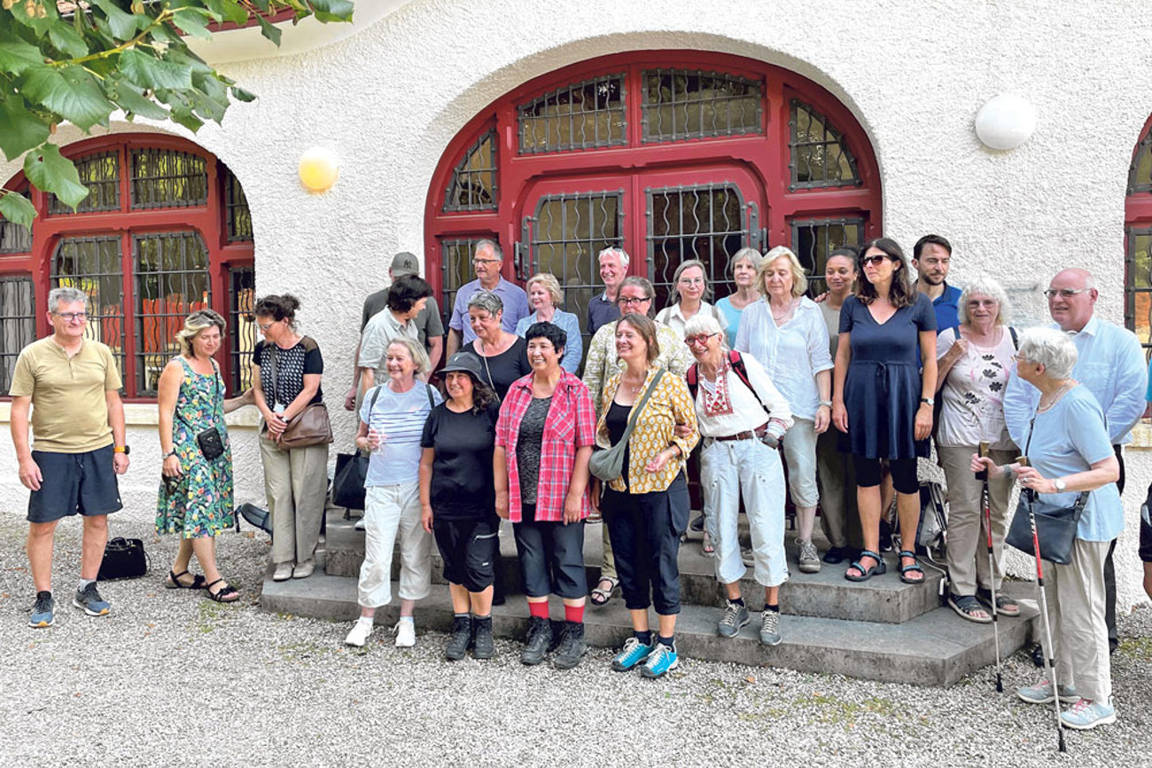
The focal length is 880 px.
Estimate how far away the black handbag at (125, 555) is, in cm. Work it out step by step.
Edge pixels: (98, 570), (147, 570)
Physical size ≈ 33.1 cm
Size in the image = 147 − 98 = 49 px
Distance = focal length × physical size ÷ size in the image = 880 × 33.1 ÷ 49 = 594.4 cm
